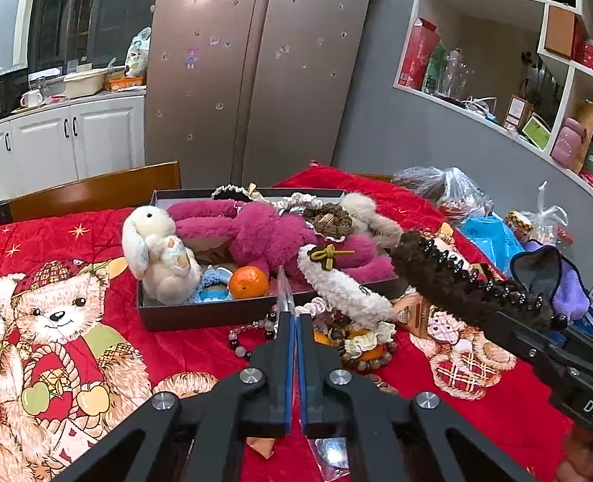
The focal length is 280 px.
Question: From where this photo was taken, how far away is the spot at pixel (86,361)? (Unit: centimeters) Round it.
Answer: about 19cm

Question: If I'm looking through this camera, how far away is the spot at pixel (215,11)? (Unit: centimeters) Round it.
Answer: about 77cm

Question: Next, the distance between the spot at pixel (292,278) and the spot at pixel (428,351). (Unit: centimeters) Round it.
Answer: about 18cm

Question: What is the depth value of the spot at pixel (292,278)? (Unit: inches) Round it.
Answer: about 13in

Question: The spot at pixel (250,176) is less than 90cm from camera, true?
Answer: nope

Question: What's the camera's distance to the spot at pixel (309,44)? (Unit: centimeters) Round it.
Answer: about 98cm

